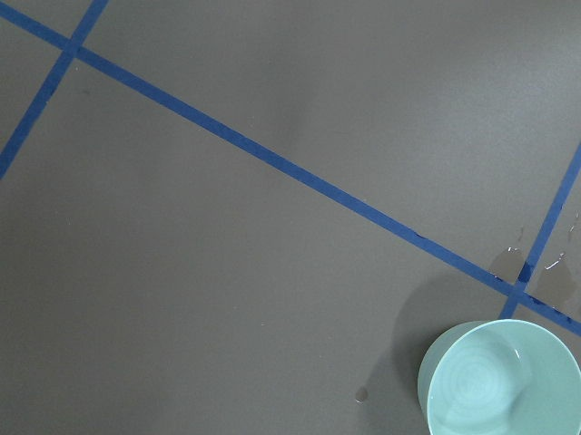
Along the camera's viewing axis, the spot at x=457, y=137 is 0.342 m out.
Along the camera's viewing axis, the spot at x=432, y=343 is 0.331 m out.
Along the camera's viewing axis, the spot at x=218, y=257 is 0.324 m out.
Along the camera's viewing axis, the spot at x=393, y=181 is 0.337 m out.
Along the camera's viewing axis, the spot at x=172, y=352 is 0.319 m out.
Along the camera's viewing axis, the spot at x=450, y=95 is 0.343 m out.
